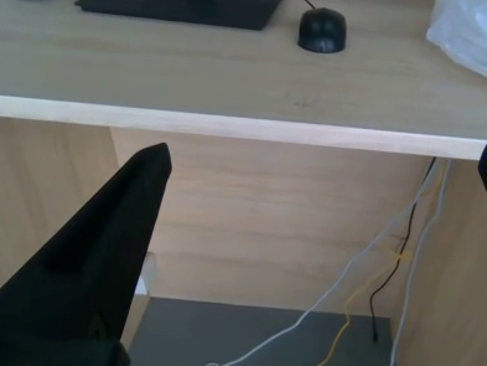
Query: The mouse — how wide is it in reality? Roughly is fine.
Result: 5 cm, roughly.
